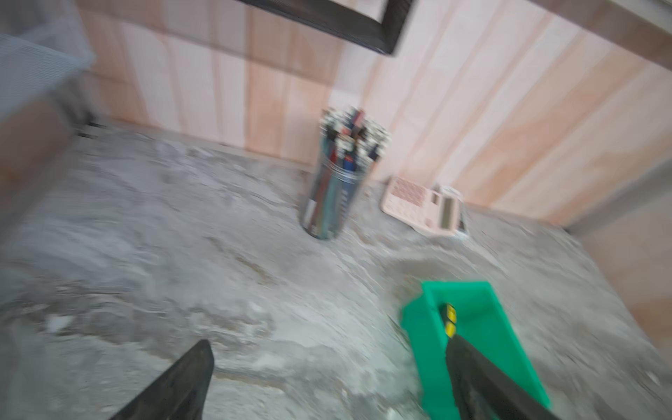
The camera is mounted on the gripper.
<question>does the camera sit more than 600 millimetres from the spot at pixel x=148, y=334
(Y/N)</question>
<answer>N</answer>
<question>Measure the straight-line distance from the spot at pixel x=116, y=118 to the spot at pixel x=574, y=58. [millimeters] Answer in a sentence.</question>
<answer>The distance is about 787 millimetres.</answer>
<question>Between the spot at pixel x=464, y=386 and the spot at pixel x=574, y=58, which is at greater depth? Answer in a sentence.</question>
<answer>It's the spot at pixel x=574, y=58.</answer>
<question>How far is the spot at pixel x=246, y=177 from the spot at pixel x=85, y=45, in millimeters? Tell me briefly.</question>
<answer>Estimated: 281 millimetres.</answer>
